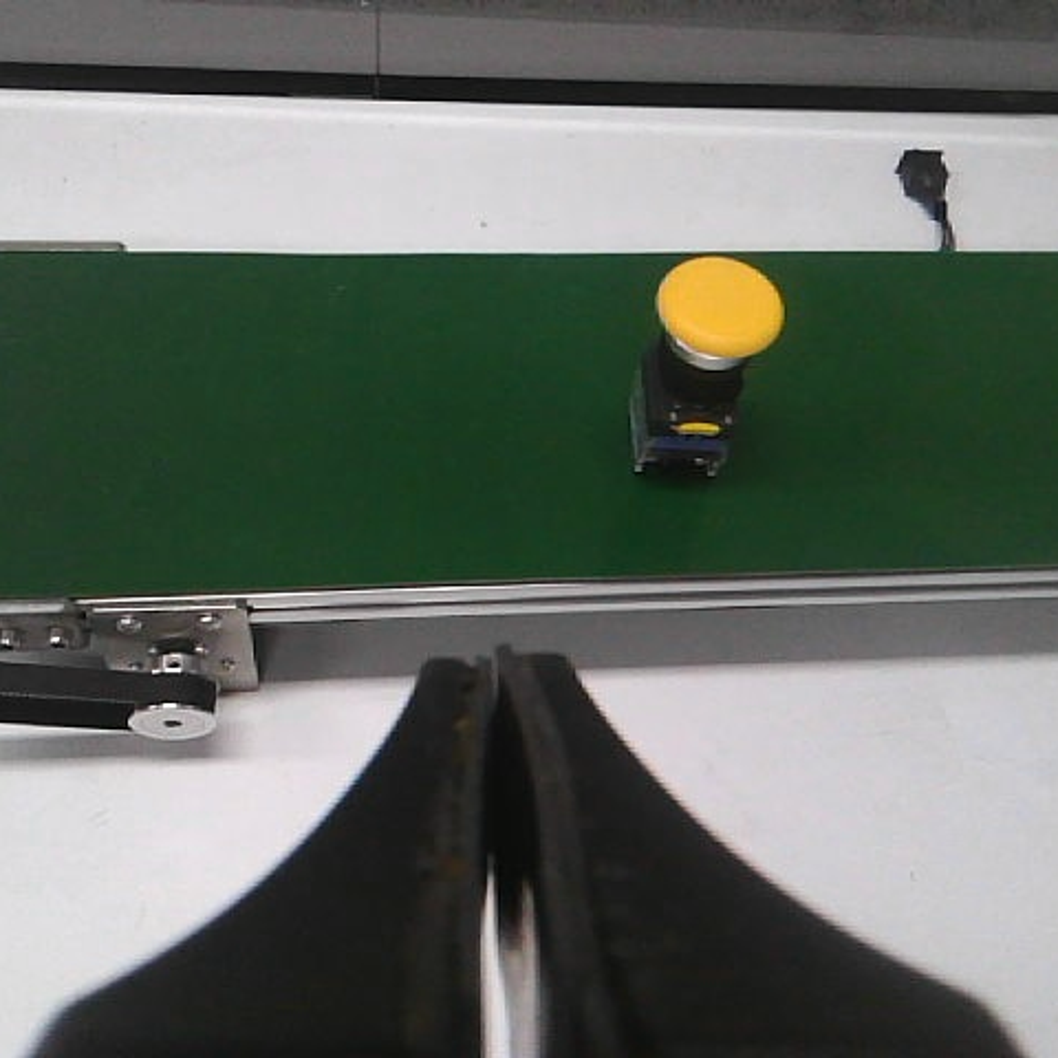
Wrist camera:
Determine whether the yellow button at (719, 307) is narrower than 90 millimetres. (Y/N)
=> Y
